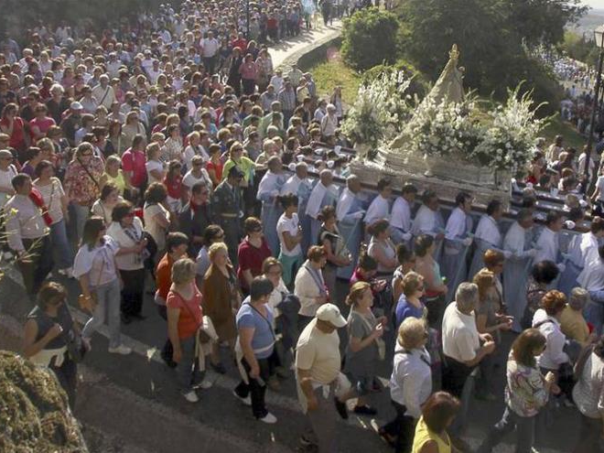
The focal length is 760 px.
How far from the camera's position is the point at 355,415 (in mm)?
7088

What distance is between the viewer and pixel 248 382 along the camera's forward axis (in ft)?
21.9

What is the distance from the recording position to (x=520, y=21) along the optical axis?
110 ft

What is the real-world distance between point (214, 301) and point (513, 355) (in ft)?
8.97

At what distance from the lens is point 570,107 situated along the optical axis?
3293cm

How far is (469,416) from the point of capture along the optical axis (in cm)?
726

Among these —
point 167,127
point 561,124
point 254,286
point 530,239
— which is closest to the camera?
point 254,286

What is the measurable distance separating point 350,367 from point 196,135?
5.20 meters

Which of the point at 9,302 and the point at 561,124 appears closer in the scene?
the point at 9,302

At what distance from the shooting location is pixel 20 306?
848 cm

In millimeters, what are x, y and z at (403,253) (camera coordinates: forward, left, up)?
(7583, -1009, -274)

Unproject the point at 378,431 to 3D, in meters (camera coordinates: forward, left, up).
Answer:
(6.78, -0.68, -1.83)

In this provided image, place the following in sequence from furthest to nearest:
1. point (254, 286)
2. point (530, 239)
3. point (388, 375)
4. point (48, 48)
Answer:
point (48, 48) → point (530, 239) → point (388, 375) → point (254, 286)

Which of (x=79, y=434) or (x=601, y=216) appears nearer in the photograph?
(x=79, y=434)

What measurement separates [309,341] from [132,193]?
480 centimetres

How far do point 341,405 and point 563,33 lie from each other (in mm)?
32069

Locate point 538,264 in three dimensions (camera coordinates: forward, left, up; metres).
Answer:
(7.66, -2.37, -0.38)

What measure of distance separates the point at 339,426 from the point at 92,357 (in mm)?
2654

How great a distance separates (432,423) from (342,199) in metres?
5.05

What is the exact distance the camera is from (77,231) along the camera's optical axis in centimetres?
982

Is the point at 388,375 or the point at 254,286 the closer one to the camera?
the point at 254,286

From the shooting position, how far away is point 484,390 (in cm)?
754

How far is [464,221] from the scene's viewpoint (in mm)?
9334
